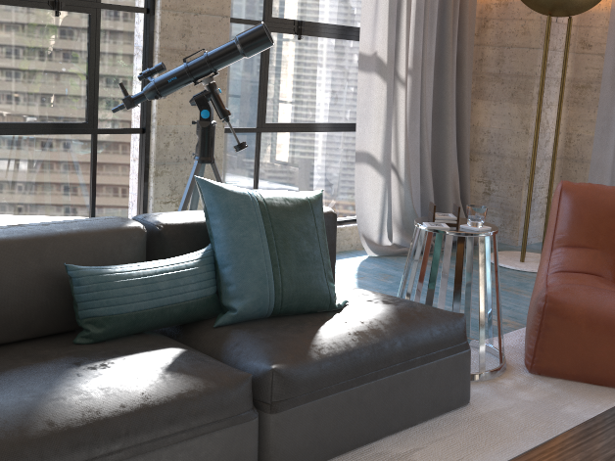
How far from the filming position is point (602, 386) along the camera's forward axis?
3573 mm

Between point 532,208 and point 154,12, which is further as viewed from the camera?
point 532,208

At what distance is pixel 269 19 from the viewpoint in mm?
5096

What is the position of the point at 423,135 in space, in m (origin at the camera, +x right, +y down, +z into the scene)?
(0.78, -0.64, 5.80)

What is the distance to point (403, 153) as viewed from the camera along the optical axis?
18.5 ft

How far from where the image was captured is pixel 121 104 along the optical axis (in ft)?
13.5

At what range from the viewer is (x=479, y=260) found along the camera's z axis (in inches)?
139

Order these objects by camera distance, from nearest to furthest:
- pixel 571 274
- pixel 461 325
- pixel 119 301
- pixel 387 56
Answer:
pixel 119 301 → pixel 461 325 → pixel 571 274 → pixel 387 56

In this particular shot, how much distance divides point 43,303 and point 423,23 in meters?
3.79

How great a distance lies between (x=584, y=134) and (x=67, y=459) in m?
5.23

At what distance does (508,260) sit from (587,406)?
2476 millimetres

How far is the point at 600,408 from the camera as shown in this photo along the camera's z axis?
3333mm

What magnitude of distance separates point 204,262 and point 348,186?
3.04m

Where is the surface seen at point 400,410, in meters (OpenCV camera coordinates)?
(0.32, 0.62, 2.99)

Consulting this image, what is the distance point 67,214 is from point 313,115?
5.77 ft

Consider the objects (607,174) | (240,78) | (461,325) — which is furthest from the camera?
(607,174)

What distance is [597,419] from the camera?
2427 mm

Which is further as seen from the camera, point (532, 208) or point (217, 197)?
point (532, 208)

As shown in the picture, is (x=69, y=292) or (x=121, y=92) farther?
(x=121, y=92)

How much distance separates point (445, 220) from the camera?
3634 millimetres

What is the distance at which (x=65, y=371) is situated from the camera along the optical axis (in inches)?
93.2

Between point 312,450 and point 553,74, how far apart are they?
4.39 meters

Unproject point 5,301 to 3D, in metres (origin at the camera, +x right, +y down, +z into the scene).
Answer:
(-0.86, 0.20, 2.55)
